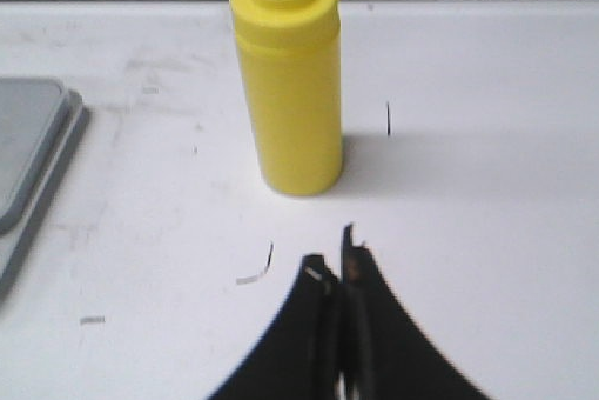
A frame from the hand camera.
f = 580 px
How far forward of the tool tip is the scale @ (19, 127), along the tool axis?
1. 9.5 cm 2. 30.3 cm 3. 20.6 cm 4. 14.0 cm
2
Would you say the scale is left or right of the gripper?
1. left 2. right
1
